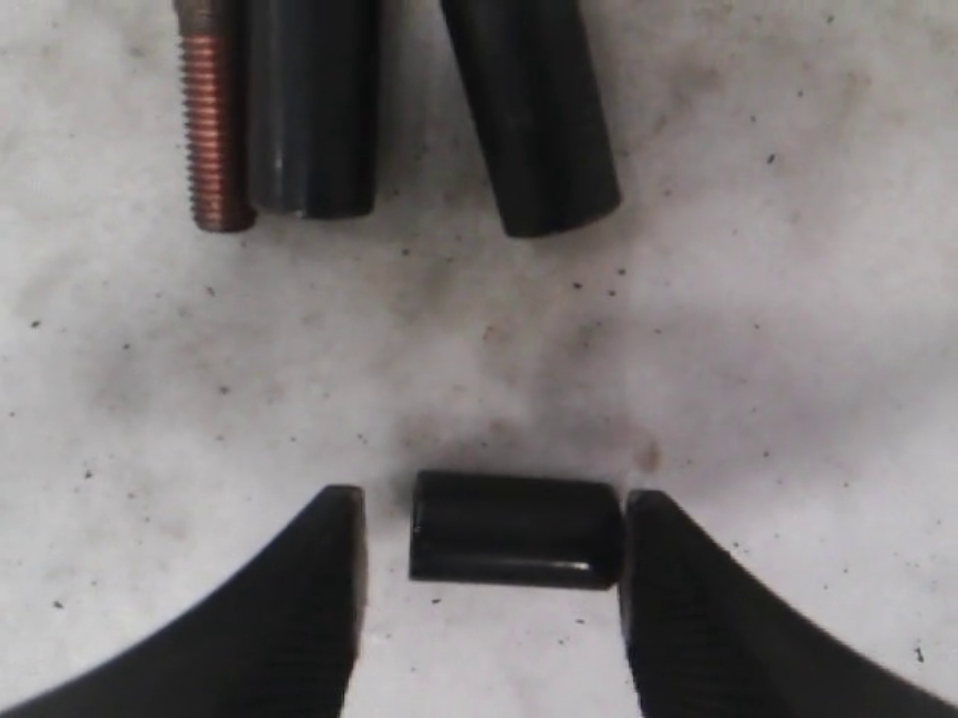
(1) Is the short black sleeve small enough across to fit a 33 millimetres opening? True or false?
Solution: true
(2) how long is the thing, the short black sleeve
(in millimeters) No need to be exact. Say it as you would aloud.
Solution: thirty-five millimetres
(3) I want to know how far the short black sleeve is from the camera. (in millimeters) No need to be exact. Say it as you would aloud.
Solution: one hundred nineteen millimetres
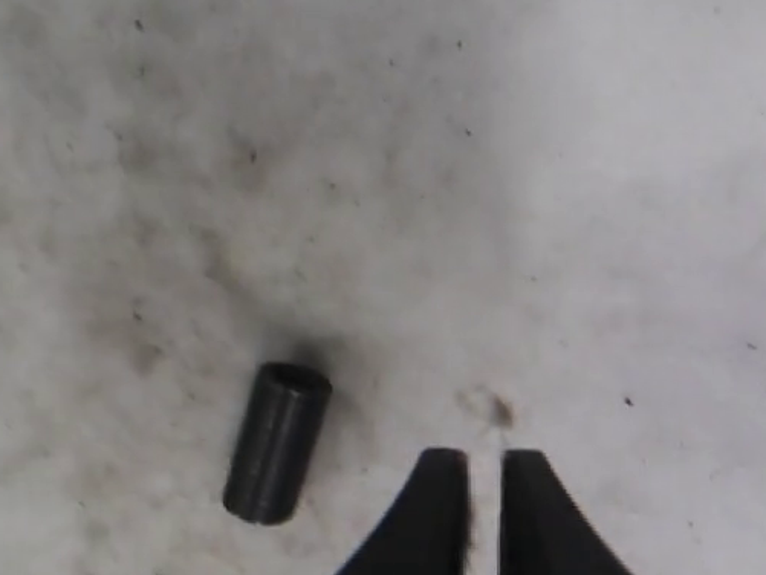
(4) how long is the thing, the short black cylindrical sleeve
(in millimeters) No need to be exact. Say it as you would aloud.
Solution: thirty-eight millimetres
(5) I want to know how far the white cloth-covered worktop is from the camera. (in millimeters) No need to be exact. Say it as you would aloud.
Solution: one hundred seventy-six millimetres
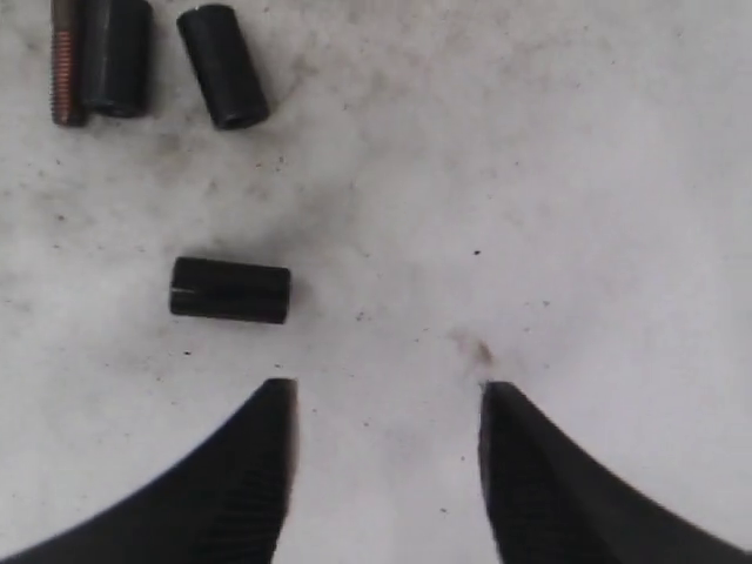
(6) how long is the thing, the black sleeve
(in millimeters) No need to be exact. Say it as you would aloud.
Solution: thirty-four millimetres
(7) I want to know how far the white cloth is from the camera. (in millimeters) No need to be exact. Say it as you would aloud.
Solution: two hundred twenty-four millimetres
